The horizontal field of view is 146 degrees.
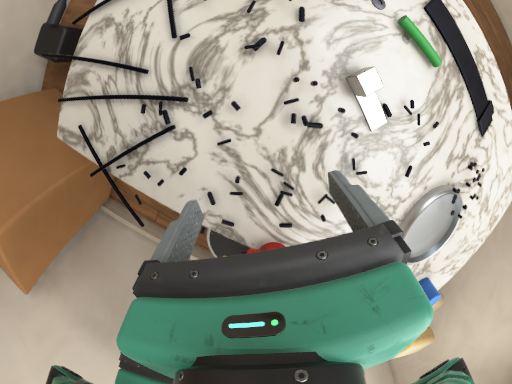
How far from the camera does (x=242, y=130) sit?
389mm

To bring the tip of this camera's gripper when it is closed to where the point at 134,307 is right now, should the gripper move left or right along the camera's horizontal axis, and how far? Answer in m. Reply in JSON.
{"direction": "left", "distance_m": 0.054}

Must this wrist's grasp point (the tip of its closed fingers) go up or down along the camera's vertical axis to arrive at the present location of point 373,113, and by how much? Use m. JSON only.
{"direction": "up", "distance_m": 0.170}

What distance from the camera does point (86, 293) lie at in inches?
31.29

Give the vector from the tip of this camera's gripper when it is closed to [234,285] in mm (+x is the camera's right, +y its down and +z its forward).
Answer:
(-13, 30, -99)

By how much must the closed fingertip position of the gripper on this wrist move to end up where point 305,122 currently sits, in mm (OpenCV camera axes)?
(88, -134, 190)

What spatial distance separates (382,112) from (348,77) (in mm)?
114

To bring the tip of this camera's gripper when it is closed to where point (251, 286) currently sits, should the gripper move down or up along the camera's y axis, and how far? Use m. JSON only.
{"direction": "down", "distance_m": 0.029}

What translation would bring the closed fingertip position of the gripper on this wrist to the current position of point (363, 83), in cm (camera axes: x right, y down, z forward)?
(18.7, -19.8, 12.2)

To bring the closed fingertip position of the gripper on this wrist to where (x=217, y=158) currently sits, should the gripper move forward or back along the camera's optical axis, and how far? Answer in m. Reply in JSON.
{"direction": "forward", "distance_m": 0.253}

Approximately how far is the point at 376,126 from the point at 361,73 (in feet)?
0.436

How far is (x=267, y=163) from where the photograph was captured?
1.384ft

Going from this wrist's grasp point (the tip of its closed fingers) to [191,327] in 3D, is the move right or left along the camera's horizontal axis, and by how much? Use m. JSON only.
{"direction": "left", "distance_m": 0.026}

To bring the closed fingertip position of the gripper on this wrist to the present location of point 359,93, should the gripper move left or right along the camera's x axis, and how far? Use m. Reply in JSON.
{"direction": "right", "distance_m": 0.191}

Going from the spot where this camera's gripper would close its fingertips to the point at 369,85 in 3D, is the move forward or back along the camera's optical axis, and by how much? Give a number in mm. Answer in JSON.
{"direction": "forward", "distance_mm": 123}

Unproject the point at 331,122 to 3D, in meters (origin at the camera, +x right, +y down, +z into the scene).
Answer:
(0.155, -0.143, 0.376)

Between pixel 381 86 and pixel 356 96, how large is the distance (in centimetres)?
6.1

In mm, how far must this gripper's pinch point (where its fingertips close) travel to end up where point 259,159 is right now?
263

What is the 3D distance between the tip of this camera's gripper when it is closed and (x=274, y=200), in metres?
0.303

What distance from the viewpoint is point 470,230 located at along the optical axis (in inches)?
21.28
